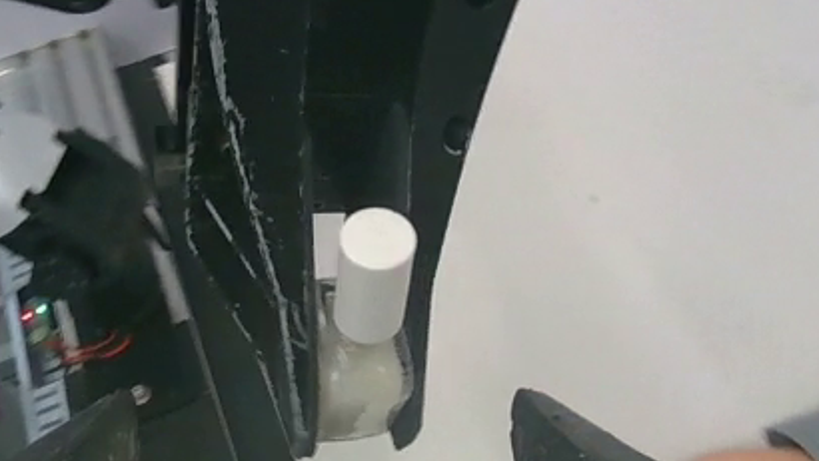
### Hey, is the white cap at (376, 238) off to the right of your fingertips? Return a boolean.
true

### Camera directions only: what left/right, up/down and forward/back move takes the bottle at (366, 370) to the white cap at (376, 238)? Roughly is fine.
0.00 meters right, then 0.03 meters up, then 0.02 meters back

